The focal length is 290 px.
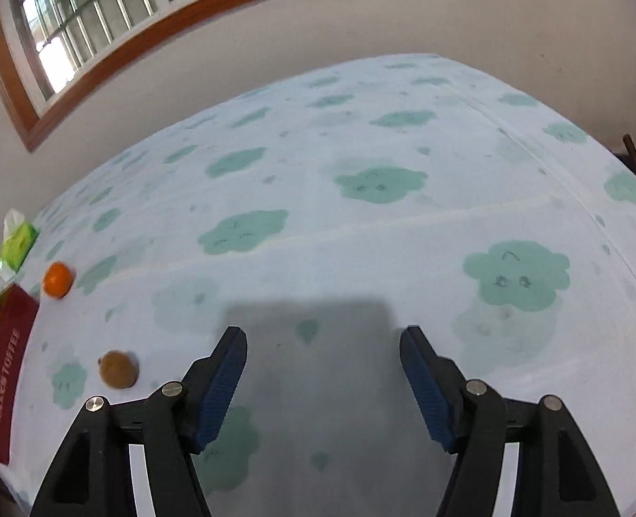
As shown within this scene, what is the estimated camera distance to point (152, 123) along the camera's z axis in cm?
69.1

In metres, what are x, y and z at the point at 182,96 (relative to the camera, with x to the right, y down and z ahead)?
(-0.384, -0.458, 0.648)

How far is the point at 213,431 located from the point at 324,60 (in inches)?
31.12

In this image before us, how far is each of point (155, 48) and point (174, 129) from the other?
0.353 meters

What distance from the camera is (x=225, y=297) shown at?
0.544 ft

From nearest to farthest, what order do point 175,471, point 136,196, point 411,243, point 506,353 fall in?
1. point 175,471
2. point 506,353
3. point 411,243
4. point 136,196

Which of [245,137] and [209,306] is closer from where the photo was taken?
[209,306]

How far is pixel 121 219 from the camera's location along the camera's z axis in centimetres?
28.8

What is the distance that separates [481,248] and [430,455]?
11.1 cm

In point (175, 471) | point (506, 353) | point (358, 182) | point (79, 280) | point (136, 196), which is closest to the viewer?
point (175, 471)

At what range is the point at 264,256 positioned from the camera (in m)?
0.180

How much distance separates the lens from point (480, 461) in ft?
0.142

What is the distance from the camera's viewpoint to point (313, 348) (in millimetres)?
131

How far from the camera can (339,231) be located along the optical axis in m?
0.178

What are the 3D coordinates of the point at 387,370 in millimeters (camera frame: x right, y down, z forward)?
(30, 49, 115)

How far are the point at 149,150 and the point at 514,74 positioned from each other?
102.1cm

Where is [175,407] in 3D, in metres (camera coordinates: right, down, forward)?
(-0.040, 0.042, 0.065)

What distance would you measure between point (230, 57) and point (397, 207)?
0.705 metres

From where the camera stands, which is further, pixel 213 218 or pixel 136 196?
pixel 136 196

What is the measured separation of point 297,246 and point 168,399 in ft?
0.409

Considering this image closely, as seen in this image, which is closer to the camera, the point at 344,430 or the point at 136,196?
the point at 344,430

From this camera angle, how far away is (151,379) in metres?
0.138

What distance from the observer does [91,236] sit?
294mm
